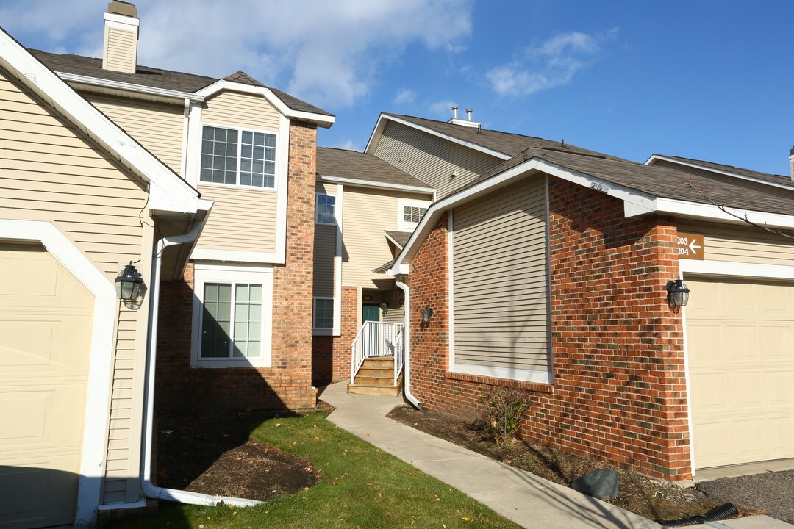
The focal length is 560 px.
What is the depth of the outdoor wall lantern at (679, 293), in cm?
658.2
